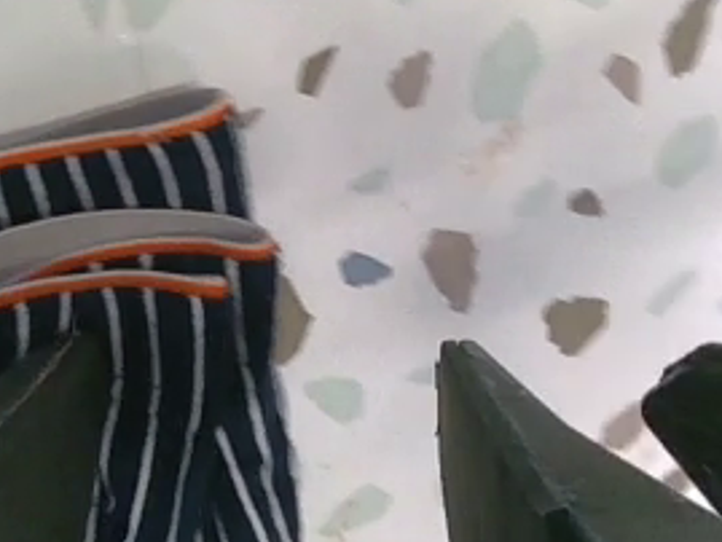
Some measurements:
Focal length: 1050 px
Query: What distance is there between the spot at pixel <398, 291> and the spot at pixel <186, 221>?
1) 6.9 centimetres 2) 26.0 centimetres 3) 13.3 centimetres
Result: 1
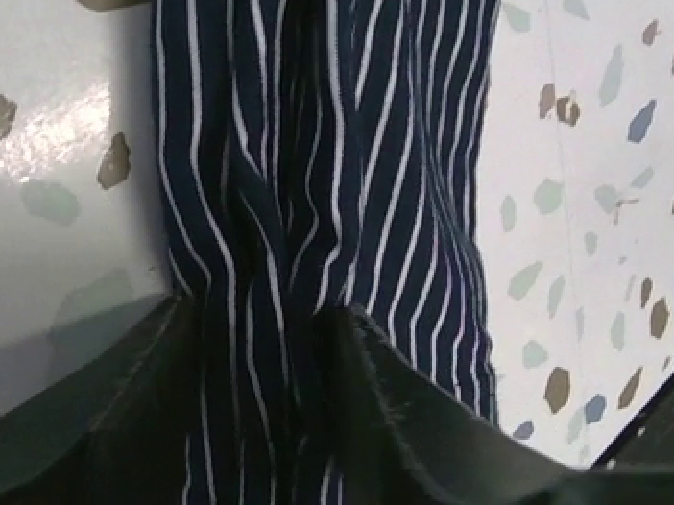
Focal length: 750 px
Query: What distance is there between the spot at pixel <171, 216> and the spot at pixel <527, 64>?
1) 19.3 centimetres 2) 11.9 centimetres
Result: 2
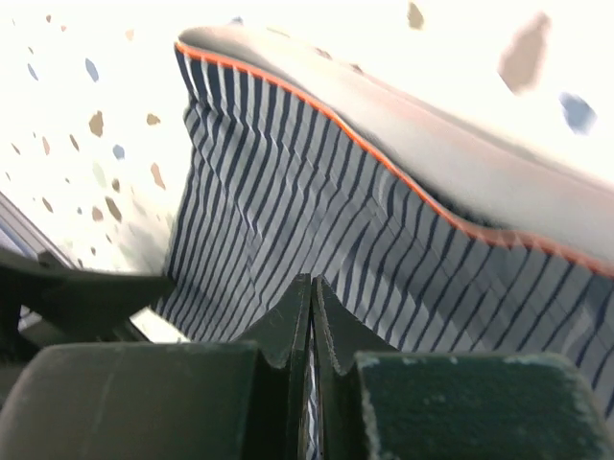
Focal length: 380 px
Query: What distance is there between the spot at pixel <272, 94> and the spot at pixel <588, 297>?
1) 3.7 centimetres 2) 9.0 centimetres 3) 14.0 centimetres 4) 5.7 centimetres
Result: 3
